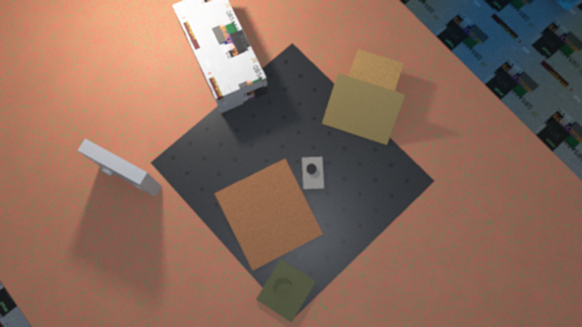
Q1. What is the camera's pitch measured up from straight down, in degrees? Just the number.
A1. 15

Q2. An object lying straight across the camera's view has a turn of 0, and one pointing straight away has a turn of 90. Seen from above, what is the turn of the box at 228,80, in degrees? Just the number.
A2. 65

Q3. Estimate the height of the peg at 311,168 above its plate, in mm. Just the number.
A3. 7

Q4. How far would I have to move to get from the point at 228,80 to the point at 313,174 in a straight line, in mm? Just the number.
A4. 245

